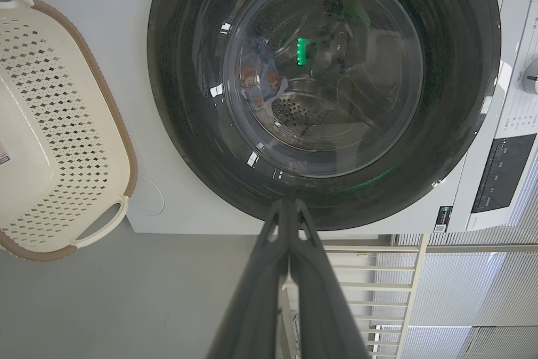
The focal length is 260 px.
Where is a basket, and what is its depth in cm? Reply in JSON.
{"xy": [46, 170], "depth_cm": 41.9}
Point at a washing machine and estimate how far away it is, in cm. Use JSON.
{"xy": [323, 127], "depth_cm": 47.1}
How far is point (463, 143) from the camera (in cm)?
35.8
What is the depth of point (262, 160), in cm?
45.0
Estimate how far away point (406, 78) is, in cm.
38.5
